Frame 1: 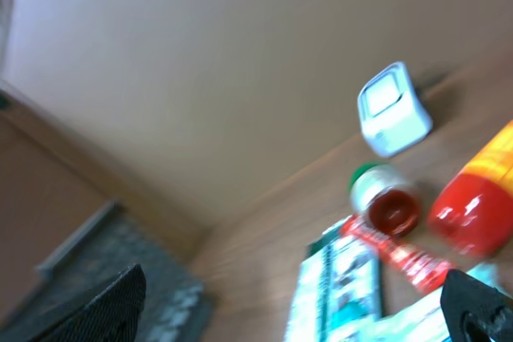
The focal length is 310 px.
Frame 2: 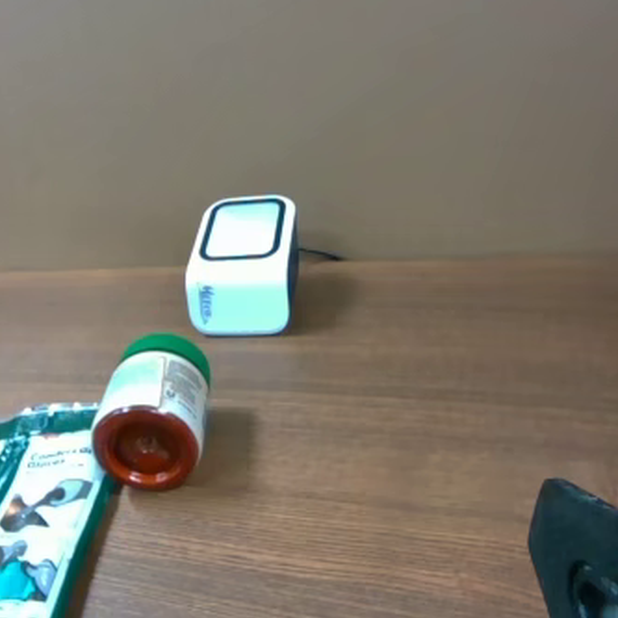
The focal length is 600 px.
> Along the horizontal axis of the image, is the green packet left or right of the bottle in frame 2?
Left.
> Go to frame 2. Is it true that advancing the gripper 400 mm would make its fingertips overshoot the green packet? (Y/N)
Y.
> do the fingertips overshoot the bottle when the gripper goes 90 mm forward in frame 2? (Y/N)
N.
